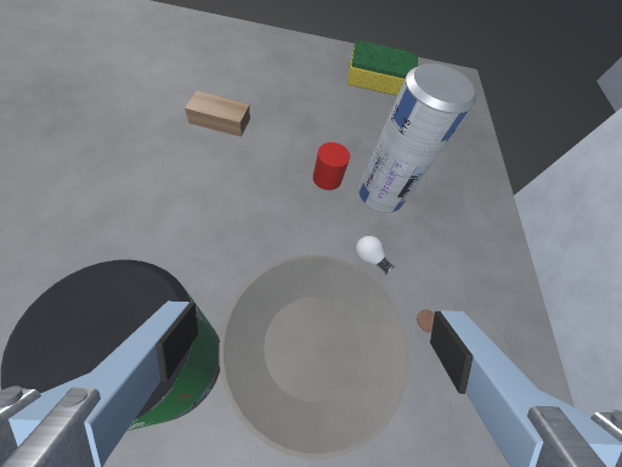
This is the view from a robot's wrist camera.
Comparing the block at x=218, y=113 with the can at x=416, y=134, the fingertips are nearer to the can.
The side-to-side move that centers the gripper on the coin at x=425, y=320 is 3.8 inches to the right.
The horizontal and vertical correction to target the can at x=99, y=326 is 3.6 inches to the left and 0.4 inches down.
